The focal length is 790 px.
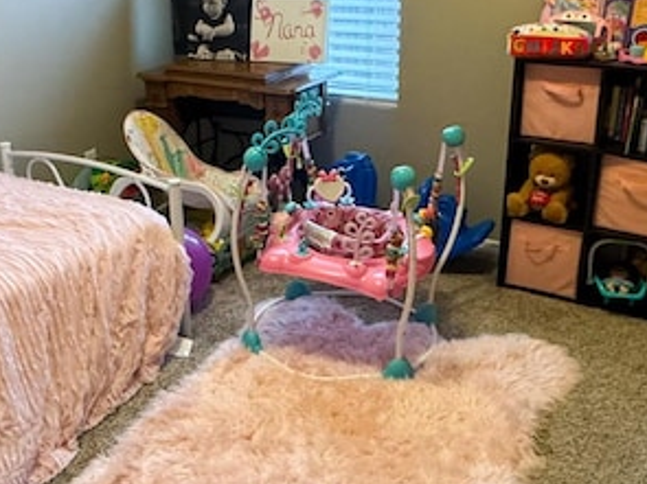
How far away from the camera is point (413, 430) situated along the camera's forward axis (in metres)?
2.28

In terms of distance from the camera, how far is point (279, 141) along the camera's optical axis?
2.65 m

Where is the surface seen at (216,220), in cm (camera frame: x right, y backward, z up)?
(-44, -320, 9)

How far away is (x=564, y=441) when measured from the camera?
2.32 m

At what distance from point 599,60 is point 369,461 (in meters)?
1.63

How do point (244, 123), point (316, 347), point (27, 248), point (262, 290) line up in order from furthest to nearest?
1. point (244, 123)
2. point (262, 290)
3. point (316, 347)
4. point (27, 248)

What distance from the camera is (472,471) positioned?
6.97 feet

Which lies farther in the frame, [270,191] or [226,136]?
[226,136]

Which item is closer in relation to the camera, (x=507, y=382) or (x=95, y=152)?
(x=507, y=382)

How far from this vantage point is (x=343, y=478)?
2.08m

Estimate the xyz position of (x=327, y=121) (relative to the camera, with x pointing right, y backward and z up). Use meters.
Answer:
(0.01, -3.69, 0.57)

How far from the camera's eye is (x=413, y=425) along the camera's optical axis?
7.54ft

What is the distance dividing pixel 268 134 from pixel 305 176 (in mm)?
351

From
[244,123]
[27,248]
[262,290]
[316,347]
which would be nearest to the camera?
[27,248]

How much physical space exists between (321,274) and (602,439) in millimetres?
916

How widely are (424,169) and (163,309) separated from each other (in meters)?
1.50

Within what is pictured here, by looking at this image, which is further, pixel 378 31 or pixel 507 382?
pixel 378 31

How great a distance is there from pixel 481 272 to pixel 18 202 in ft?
6.17

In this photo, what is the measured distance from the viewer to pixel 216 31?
11.6 feet

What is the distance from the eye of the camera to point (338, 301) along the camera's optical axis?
9.99ft

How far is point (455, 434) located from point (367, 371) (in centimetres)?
40

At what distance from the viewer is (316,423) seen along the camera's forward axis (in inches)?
90.2

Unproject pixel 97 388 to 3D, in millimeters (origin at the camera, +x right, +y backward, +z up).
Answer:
(-674, -2325, -434)
